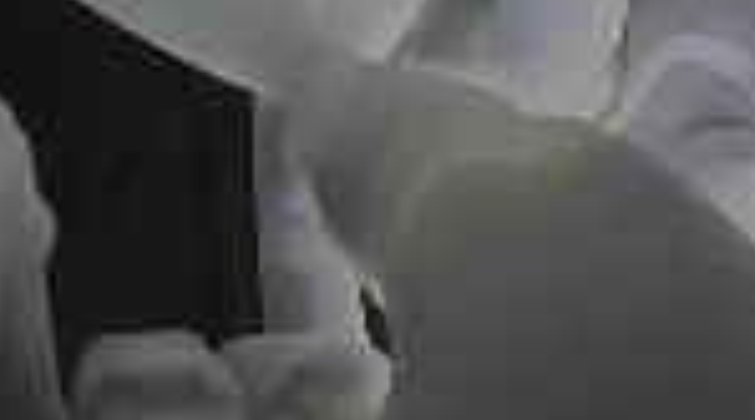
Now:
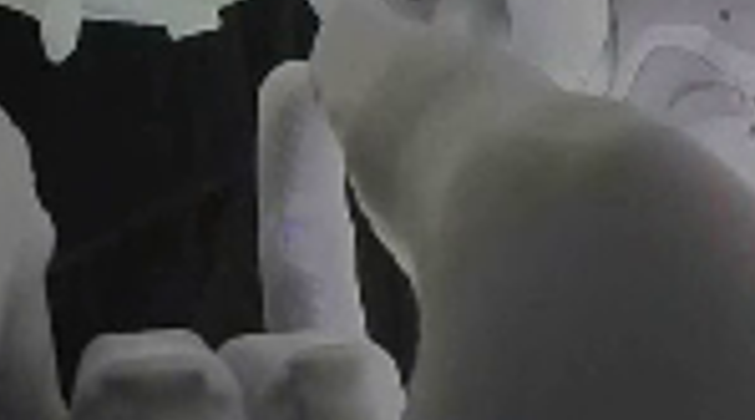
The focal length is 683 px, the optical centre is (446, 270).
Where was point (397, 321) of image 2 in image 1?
hidden
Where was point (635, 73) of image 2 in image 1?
[646, 94]
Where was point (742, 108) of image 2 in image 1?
out of view
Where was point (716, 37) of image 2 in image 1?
out of view
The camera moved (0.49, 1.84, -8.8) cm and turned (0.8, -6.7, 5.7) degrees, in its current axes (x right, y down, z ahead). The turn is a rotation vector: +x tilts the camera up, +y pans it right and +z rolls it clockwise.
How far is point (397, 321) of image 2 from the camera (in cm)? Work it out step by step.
In image 1: hidden, so can't triangulate
Estimated depth ≈ 141.0 cm
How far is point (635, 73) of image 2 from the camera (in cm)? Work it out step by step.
In image 1: (646, 94)
Lens distortion: too large to triangulate
Estimated depth ≈ 33.2 cm
